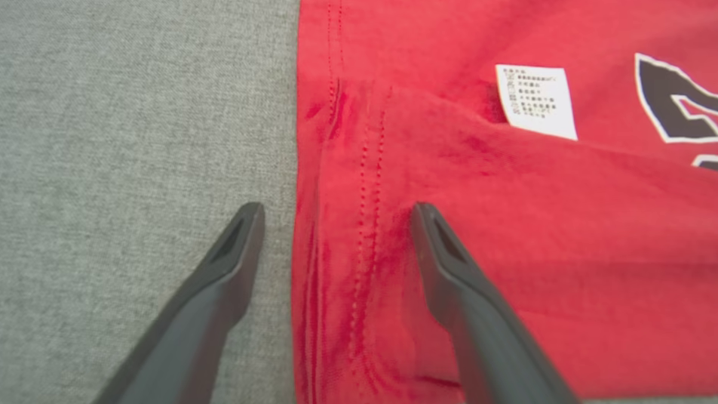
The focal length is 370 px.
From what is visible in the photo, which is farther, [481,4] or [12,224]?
[481,4]

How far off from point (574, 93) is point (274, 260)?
13.0cm

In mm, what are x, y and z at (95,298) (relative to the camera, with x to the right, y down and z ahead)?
(-71, 26, 92)

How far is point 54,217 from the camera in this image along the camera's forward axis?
0.098 m

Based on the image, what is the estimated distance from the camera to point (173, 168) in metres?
0.111

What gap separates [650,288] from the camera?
4.72 inches

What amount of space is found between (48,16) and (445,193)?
6.53 inches

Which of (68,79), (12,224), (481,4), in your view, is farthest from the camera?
(481,4)

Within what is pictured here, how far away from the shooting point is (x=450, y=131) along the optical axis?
11.9cm

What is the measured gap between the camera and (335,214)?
0.103 metres

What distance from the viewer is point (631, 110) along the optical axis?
15.6cm

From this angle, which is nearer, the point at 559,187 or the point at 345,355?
the point at 345,355

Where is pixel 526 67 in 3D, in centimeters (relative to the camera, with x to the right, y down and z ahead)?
(6.3, -5.1, 14.4)

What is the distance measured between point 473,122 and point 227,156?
80mm

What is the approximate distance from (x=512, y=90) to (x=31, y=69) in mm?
174

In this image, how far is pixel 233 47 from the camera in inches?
5.40

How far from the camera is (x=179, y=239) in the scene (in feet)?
0.337

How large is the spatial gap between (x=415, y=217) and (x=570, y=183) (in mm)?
60

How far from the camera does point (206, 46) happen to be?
135 millimetres

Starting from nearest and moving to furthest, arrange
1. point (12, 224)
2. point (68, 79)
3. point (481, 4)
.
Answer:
1. point (12, 224)
2. point (68, 79)
3. point (481, 4)

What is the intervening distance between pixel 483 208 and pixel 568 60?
0.298ft

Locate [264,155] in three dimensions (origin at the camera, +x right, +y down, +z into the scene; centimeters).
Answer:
(-3.1, -1.5, 11.9)
